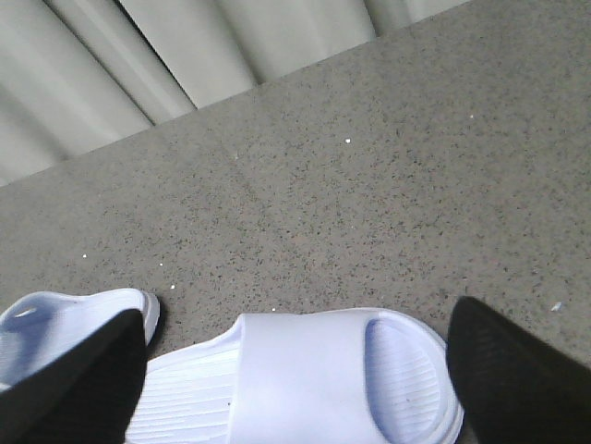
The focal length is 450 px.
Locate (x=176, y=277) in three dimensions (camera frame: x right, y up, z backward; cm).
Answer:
(-11.7, -6.2, -43.5)

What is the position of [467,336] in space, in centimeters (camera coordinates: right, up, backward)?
(3.9, -2.8, -10.4)

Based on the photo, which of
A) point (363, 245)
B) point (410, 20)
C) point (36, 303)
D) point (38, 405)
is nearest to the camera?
point (38, 405)

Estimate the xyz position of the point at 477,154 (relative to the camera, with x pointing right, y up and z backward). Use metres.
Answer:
(0.148, 0.048, -0.376)

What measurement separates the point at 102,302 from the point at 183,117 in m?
0.315

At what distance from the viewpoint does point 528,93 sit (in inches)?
15.58

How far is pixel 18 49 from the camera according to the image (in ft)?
1.942

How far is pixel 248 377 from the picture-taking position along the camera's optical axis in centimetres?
25.8

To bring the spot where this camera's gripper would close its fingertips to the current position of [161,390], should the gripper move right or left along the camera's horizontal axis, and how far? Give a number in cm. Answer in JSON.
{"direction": "left", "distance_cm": 10.2}

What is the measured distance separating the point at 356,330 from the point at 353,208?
0.142 m

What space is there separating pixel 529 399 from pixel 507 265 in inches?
9.60

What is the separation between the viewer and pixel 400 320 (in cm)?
28.4

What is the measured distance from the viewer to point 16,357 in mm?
452

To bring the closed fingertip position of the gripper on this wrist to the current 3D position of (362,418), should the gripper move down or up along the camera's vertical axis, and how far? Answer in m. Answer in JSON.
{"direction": "down", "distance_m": 0.076}

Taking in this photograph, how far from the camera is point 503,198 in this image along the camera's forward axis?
13.32 inches

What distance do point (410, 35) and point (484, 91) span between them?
15.5cm

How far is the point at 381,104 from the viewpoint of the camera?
474mm

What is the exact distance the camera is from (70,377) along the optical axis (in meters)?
0.081

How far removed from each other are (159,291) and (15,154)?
45.2cm

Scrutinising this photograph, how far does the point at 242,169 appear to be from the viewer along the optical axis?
0.505 metres

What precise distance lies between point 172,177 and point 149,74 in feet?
0.519

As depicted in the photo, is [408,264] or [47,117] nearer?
[408,264]

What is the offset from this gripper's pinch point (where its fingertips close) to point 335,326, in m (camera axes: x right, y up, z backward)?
(0.022, -0.039, -0.162)

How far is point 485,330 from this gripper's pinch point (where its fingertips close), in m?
0.045

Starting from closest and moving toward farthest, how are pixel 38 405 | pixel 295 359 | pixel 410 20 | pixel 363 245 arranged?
pixel 38 405 < pixel 295 359 < pixel 363 245 < pixel 410 20

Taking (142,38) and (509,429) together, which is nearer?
(509,429)

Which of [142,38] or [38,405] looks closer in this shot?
[38,405]
